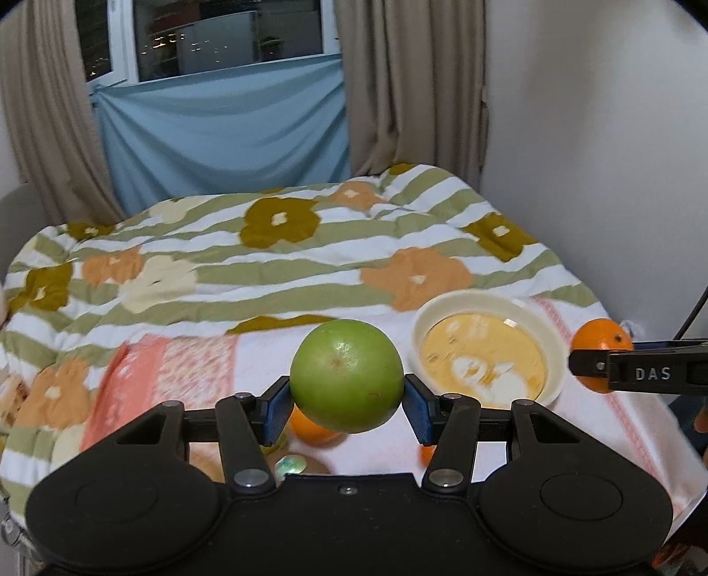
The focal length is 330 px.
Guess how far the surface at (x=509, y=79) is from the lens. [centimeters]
97.7 centimeters
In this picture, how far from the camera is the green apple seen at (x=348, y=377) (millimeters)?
124 millimeters
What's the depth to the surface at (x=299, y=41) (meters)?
1.085 meters
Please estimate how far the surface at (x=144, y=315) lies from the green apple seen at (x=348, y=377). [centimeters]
80.5 centimeters
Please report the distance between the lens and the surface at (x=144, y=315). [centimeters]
73.3 centimeters
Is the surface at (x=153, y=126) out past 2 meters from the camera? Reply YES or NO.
NO
